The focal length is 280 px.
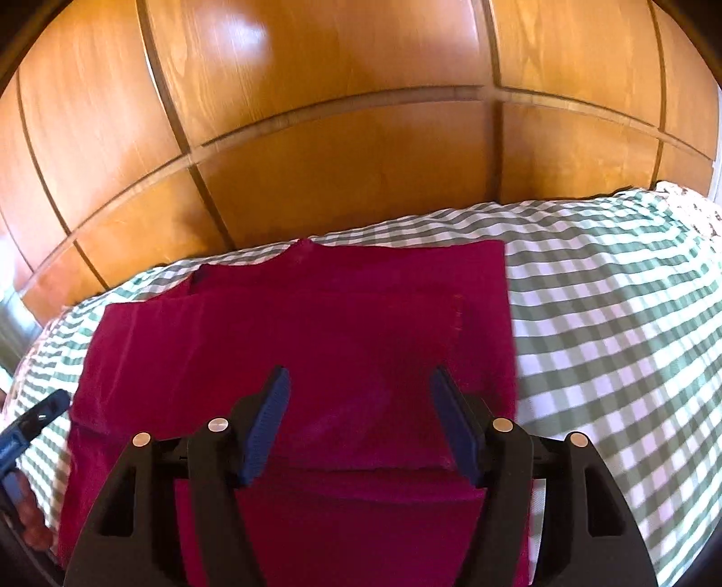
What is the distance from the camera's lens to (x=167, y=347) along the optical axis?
0.204 m

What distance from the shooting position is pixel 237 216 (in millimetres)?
363

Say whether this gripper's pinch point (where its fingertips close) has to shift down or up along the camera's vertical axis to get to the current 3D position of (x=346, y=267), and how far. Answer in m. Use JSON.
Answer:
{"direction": "up", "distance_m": 0.061}

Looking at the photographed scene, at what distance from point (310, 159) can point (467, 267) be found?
24.0 centimetres

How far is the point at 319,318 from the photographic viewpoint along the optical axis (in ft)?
0.605

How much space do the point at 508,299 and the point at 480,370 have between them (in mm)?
57

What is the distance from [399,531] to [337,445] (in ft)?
0.199

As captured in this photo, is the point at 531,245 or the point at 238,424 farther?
the point at 531,245

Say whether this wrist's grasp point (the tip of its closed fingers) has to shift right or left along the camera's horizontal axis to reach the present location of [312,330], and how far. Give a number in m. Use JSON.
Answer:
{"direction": "left", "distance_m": 0.035}

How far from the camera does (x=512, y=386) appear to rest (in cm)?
14.3

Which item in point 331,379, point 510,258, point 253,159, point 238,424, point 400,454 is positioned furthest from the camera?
point 253,159

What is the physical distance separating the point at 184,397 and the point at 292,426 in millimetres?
104

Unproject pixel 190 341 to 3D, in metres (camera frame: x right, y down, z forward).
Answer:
(-0.149, 0.036, 0.203)

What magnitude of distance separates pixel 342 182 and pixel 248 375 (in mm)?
264

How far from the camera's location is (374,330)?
0.570ft

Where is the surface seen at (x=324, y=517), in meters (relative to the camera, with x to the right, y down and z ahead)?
(-0.021, 0.118, 0.115)

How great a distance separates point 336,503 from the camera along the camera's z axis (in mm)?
120

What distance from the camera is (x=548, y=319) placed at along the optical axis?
0.183 m

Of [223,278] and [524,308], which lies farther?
[223,278]

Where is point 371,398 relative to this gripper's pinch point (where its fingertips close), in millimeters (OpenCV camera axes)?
(3, 18, 18)

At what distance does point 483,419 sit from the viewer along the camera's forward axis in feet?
0.253

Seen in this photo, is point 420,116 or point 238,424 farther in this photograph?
point 420,116

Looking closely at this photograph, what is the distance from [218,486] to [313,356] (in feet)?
0.393

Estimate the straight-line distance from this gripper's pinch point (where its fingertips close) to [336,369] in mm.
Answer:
35

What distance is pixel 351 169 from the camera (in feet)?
1.062

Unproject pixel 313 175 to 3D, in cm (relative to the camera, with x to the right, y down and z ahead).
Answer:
(-6.5, -15.9, 32.8)

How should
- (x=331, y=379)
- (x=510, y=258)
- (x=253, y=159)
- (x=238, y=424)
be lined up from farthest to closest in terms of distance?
1. (x=253, y=159)
2. (x=510, y=258)
3. (x=331, y=379)
4. (x=238, y=424)
